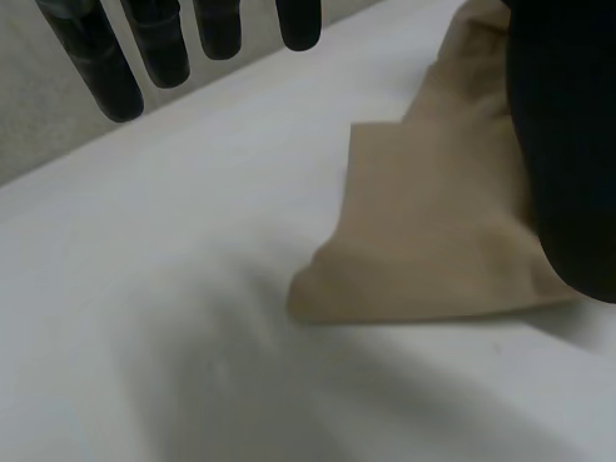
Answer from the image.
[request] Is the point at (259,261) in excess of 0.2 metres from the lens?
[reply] yes
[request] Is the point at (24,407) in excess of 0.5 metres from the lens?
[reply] no
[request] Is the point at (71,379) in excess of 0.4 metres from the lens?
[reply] no
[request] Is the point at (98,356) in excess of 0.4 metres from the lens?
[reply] no
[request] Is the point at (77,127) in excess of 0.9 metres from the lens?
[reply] no
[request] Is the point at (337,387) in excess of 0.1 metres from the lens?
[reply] yes
